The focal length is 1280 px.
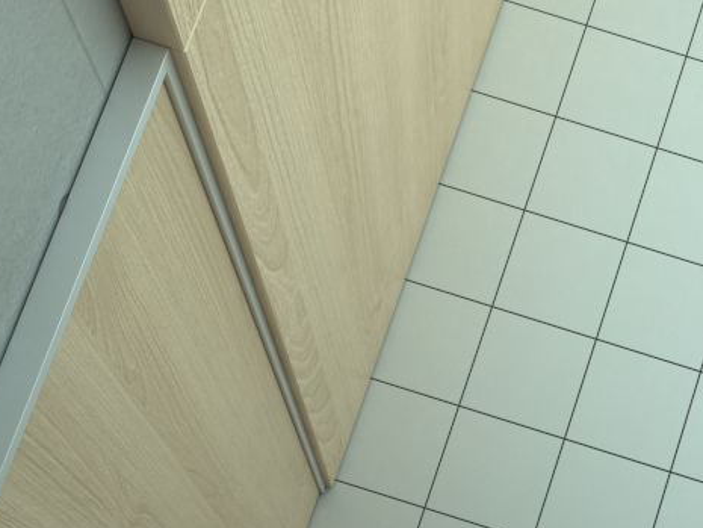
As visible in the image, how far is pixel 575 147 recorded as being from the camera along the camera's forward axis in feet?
13.5

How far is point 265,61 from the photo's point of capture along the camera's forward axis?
220 cm

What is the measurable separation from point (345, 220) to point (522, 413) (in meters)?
1.03

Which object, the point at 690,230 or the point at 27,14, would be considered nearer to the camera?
the point at 27,14

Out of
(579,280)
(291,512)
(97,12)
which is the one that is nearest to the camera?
(97,12)

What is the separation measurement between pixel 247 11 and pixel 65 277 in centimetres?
54

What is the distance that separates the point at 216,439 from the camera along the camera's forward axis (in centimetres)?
255

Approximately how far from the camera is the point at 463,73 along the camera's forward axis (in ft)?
13.1

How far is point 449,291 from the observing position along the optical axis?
155 inches

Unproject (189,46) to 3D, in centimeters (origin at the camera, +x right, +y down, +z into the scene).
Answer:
(-21, -27, 188)

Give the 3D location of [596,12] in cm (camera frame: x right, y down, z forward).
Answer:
(77, -75, 430)

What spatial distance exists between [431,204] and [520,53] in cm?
57

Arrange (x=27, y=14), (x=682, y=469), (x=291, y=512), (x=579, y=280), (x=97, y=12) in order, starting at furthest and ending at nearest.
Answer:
(x=579, y=280), (x=682, y=469), (x=291, y=512), (x=97, y=12), (x=27, y=14)

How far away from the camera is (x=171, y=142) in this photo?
1.98 meters

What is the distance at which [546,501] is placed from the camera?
3633 mm

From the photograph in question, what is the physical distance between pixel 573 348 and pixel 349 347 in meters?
0.78

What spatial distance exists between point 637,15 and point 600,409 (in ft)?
4.20

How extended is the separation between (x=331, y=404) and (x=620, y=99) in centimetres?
146

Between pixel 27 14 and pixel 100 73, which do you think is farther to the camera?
pixel 100 73

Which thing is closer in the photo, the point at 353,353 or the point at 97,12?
the point at 97,12

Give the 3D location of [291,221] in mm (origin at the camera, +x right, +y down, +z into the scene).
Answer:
(-111, -71, 2571)

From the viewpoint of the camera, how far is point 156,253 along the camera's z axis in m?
2.02

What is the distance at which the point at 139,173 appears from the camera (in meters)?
1.89
